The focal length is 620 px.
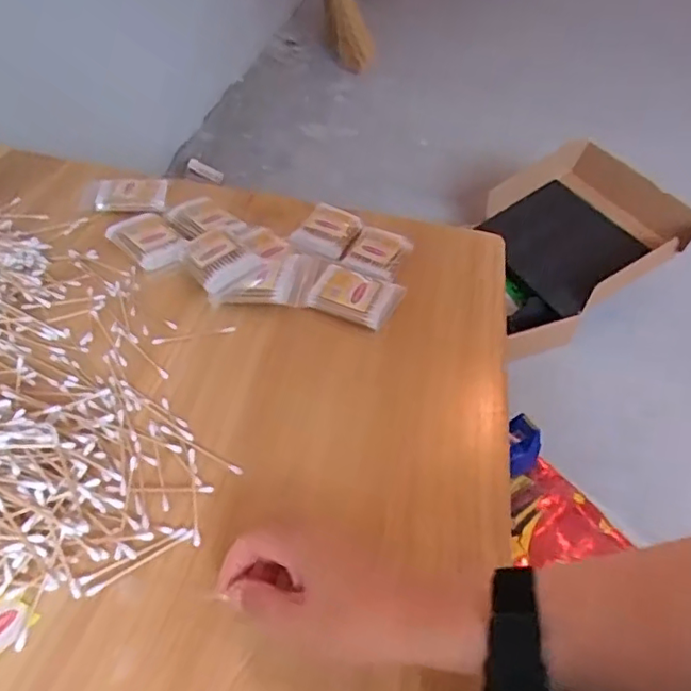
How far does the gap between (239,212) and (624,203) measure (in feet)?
4.284

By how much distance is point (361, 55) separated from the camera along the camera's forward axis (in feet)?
8.777

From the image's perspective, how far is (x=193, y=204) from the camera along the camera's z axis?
2.184 feet

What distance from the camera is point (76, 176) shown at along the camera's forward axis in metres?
0.717

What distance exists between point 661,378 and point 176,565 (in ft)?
4.030

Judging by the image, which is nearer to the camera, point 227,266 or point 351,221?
point 227,266

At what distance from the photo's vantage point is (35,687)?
1.136 feet

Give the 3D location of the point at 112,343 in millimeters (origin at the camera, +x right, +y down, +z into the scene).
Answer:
(-200, -2, 528)

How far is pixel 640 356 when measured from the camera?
134.7 cm

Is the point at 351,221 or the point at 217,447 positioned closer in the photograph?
the point at 217,447

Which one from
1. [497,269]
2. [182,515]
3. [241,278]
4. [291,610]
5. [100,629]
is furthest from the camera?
[497,269]

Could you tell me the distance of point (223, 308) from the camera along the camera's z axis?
561 mm

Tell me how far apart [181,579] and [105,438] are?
0.418ft

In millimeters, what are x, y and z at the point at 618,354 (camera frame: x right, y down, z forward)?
(585, 16, 1346)

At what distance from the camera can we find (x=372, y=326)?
1.874 feet

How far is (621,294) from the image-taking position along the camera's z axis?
1.337 m

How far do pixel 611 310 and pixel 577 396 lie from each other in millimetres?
201

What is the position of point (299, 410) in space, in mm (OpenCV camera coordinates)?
(-36, 51, 494)

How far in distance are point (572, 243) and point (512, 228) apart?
0.143 metres

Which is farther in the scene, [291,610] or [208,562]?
[208,562]

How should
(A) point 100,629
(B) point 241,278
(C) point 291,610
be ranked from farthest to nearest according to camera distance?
(B) point 241,278 > (A) point 100,629 > (C) point 291,610

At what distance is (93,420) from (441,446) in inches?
10.52

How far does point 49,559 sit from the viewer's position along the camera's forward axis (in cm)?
38.3
